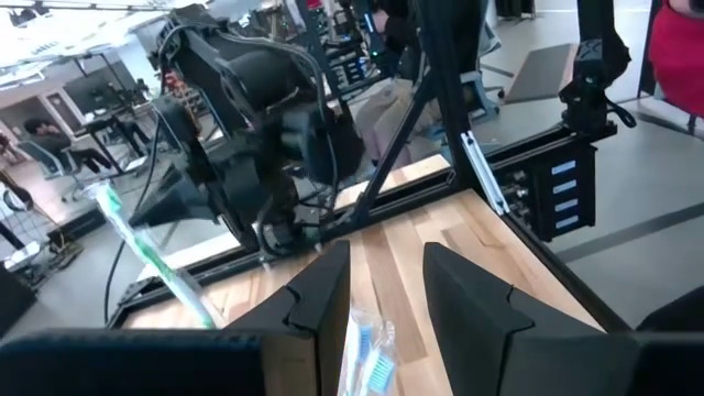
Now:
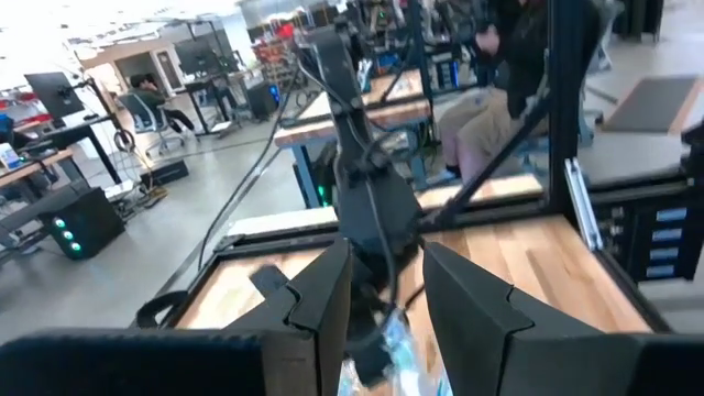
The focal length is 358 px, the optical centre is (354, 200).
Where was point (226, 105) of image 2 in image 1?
[137, 140]
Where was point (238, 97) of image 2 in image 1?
[149, 130]
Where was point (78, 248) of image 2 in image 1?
out of view
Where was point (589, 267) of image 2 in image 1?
[500, 234]
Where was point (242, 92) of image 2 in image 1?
[153, 124]
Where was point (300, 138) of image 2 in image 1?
hidden
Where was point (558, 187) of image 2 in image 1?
[460, 162]
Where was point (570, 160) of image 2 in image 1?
[465, 133]
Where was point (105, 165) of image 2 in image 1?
[1, 232]
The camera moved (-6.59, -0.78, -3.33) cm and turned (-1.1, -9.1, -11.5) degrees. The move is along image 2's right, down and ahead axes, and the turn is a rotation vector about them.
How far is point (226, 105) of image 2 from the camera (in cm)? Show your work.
Match in image 1: (137, 140)
Lens distortion: small
Corrected for the turn = (137, 140) rotated by (1.1, 9.1, 11.5) degrees = (223, 104)
Parallax in x = 223 - 226 = -3 px, too small to triangulate
Depth by eye ≈ 525.3 cm
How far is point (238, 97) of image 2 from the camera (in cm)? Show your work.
Match in image 1: (149, 130)
Lens distortion: small
Corrected for the turn = (149, 130) rotated by (1.1, 9.1, 11.5) degrees = (235, 96)
Parallax in x = 235 - 238 = -3 px, too small to triangulate
Depth by eye ≈ 525.1 cm
